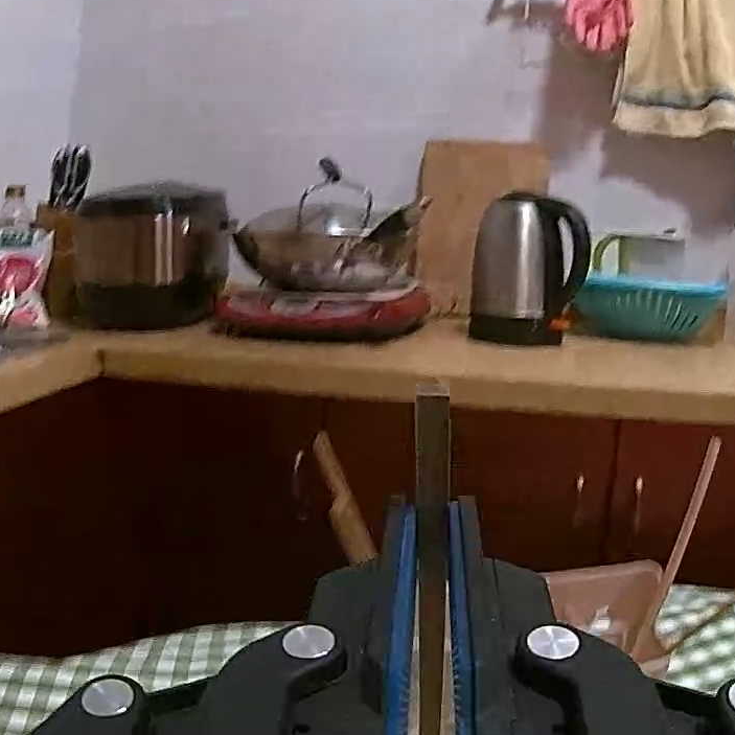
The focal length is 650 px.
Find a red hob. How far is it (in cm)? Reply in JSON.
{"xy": [273, 313], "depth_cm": 92.5}
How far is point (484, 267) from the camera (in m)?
0.987
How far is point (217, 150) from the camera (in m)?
1.368
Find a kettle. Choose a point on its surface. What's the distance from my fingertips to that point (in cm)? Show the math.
Where the fingertips would meet: at (433, 526), depth ≈ 13.1 cm
Kettle: at (523, 275), depth ≈ 96.0 cm
Forward = object depth − fingertip depth = 96.0 − 13.1 = 82.9 cm
Right of the fingertips ≈ 13.4 cm
Down from the fingertips ≈ -15.9 cm
Distance = √(forward² + right² + down²) = √(82.9² + 13.4² + (-15.9)²) = 85.5 cm
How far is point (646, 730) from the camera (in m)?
0.060
